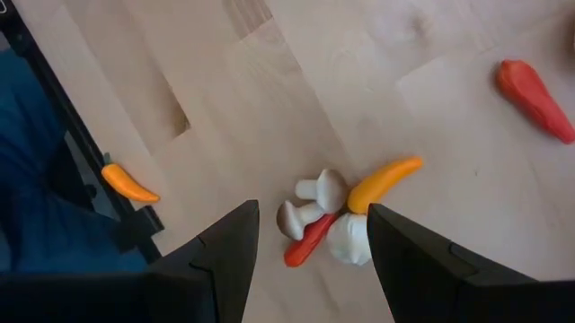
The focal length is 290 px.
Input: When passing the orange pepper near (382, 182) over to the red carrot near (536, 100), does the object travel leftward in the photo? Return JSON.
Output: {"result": "no"}
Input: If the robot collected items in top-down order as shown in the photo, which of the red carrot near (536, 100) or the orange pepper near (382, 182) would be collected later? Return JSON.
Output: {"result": "the orange pepper"}
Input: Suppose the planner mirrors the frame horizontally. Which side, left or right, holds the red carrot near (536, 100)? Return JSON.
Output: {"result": "left"}
